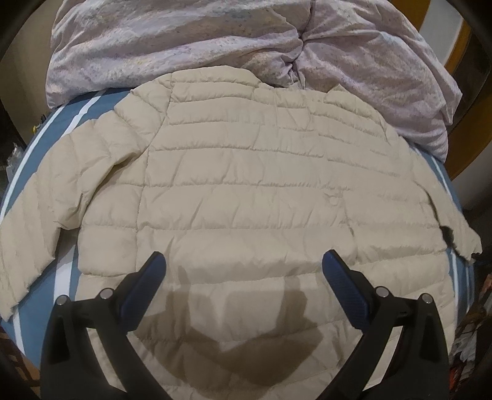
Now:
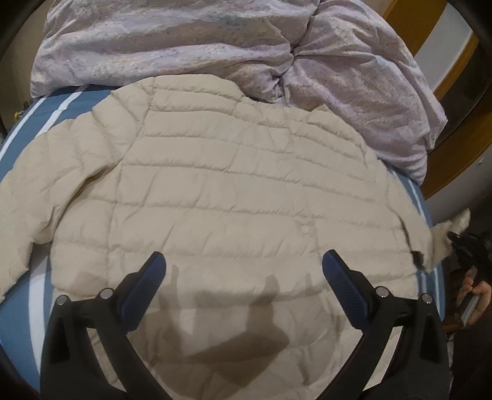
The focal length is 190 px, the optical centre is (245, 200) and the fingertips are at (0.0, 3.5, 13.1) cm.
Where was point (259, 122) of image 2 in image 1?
[278, 104]
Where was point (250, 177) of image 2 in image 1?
[275, 153]
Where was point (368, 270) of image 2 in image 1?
[399, 243]
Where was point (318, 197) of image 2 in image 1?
[343, 171]
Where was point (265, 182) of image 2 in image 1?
[290, 157]
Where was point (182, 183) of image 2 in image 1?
[208, 162]
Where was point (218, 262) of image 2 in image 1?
[248, 232]
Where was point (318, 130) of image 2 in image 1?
[337, 109]
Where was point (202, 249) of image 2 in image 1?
[231, 221]
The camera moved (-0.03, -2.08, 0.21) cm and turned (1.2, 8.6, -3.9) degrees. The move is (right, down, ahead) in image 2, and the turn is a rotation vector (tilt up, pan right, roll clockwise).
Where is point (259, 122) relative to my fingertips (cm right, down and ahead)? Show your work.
Same point in image 1: (278, 104)
Lens distortion: too large to triangulate
Depth by eye ~ 25.2 cm
Right of the camera ~ 2.0 cm
Down from the camera ~ -11.1 cm
Offset = (right, down, depth) - fingertips = (2.0, -11.1, 25.2) - (0.0, 3.5, 13.1) = (2.0, -14.6, 12.1) cm
Between the fingers? no
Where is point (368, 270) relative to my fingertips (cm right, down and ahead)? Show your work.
Same point in image 1: (399, 243)
Lens distortion: too large to triangulate
Depth by eye ~ 18.3 cm
Right of the camera ~ 15.0 cm
Down from the camera ~ 8.5 cm
Offset = (right, down, depth) - fingertips = (15.0, 8.5, 18.3) - (0.0, 3.5, 13.1) = (15.0, 5.0, 5.2) cm
Between the fingers? no
